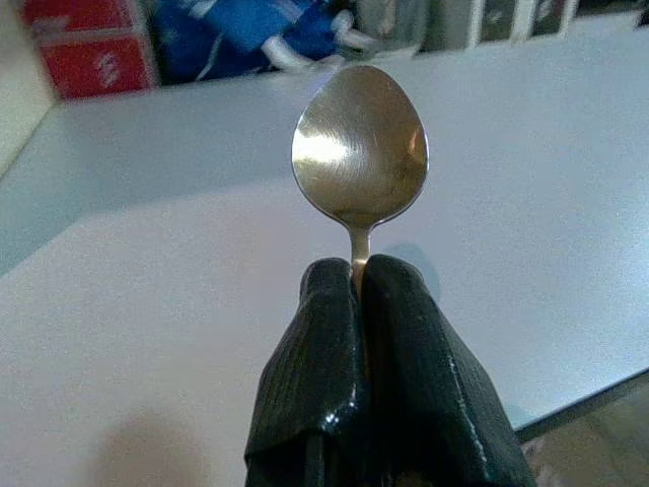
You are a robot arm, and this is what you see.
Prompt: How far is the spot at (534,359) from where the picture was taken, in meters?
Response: Around 0.182 meters.

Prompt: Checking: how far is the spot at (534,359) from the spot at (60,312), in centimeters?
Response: I'd say 24.8 centimeters.

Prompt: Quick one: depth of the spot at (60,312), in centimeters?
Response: 23.2 centimeters.

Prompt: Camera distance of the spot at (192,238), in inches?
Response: Somewhere near 11.3 inches.

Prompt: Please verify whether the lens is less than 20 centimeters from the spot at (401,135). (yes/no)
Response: yes

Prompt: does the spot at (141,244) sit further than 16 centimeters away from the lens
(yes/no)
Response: yes

